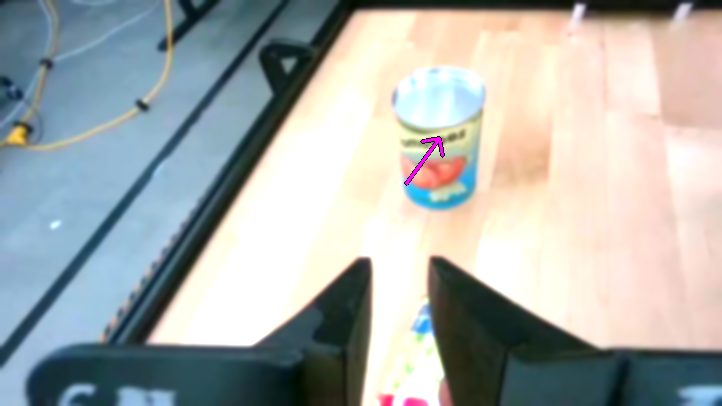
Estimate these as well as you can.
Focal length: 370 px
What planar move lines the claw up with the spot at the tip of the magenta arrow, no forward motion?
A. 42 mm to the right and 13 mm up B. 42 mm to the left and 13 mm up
A
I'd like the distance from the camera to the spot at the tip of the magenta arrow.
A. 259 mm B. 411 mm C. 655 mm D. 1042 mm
A
